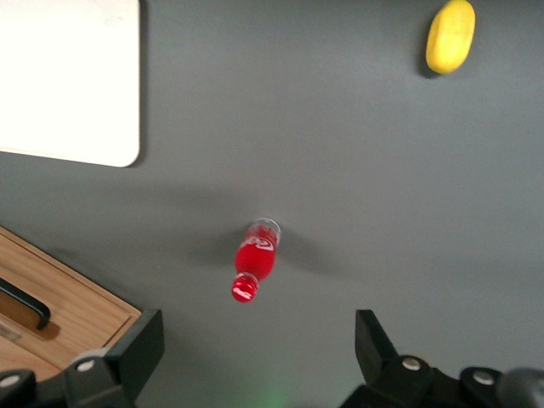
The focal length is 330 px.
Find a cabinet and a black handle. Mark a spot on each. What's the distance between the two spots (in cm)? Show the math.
Cabinet: pixel (76, 311), depth: about 52.6 cm
Black handle: pixel (28, 303), depth: about 45.6 cm
Gap across the image: about 4.2 cm
Depth gap = 52.6 - 45.6 = 7.0 cm
Distance = sqrt(gap across the image^2 + depth gap^2) = sqrt(4.2^2 + 7.0^2) = 8.2 cm
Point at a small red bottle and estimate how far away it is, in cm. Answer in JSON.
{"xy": [254, 258], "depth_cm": 41.6}
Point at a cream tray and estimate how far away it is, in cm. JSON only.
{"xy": [68, 84], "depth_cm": 50.2}
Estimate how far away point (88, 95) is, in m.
0.50
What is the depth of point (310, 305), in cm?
58.2
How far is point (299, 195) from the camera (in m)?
0.53
